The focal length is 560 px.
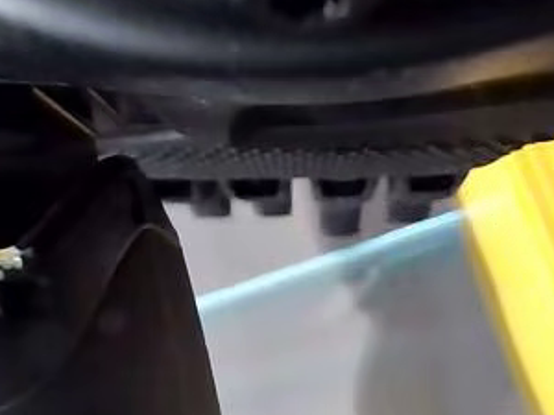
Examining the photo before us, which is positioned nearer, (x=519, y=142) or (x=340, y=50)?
(x=340, y=50)

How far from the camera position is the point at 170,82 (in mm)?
58

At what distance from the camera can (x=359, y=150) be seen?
8.2 cm

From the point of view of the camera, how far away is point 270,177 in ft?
0.309

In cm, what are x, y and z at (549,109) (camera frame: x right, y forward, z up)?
(3.3, 7.1, 1.1)

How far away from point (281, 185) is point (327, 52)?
0.051 m

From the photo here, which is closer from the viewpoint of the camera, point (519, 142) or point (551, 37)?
point (551, 37)

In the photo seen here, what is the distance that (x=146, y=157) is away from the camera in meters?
0.084

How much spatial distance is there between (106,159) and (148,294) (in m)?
0.018

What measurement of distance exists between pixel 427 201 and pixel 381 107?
46 mm

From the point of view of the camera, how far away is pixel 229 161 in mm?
86

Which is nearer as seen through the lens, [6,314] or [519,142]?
[6,314]

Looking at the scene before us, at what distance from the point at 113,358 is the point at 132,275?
1.0 cm

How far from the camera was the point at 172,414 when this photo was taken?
67 millimetres

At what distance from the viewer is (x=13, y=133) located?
65mm

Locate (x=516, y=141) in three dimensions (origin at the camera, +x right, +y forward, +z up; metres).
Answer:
(0.033, 0.081, 0.009)

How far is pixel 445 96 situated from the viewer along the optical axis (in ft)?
0.217

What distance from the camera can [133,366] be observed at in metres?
0.063

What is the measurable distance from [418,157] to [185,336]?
42mm

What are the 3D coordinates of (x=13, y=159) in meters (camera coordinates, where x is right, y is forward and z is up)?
(-0.030, 0.064, 0.005)
